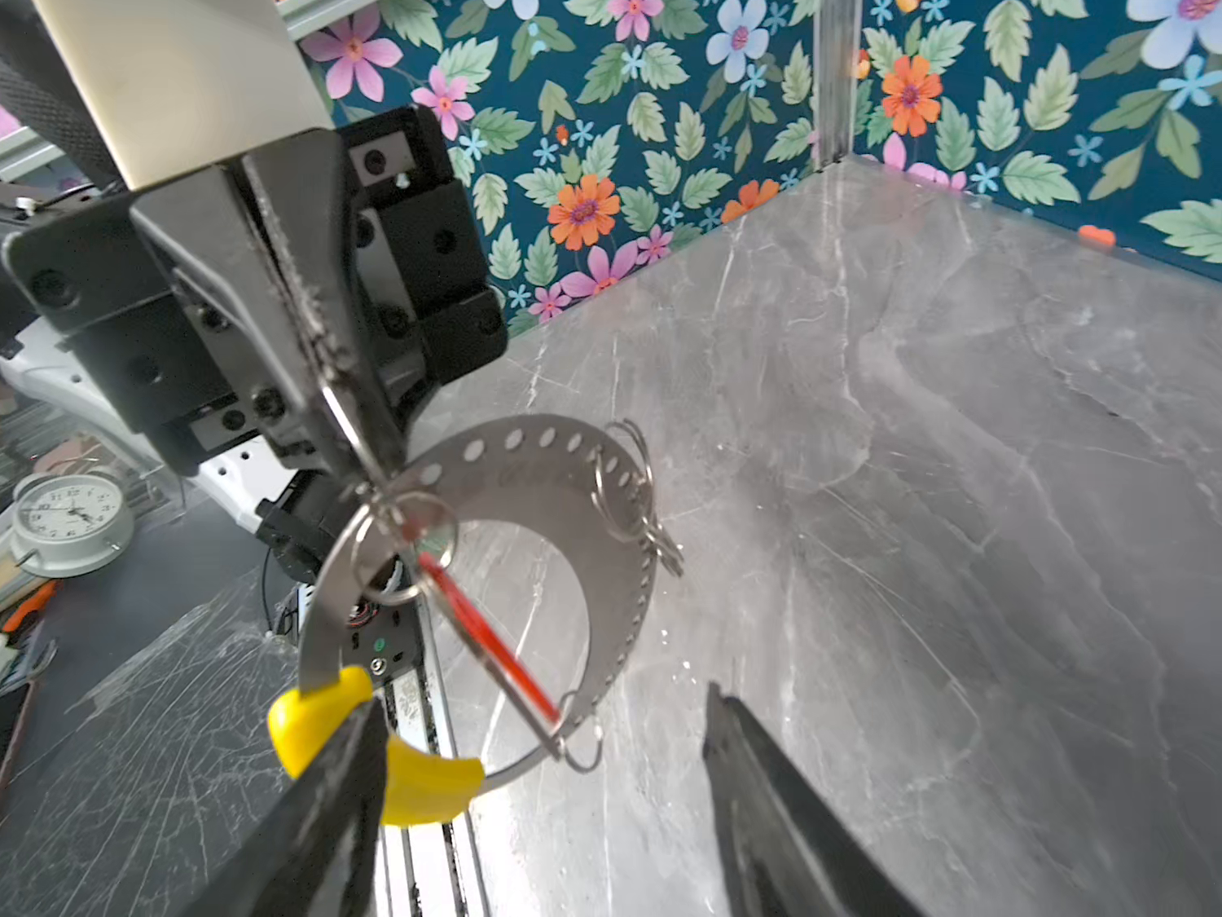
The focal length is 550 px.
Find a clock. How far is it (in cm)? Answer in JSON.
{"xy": [72, 514], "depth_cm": 65.5}
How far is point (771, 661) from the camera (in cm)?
38.0
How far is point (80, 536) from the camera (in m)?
0.641
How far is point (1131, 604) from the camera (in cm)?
33.6
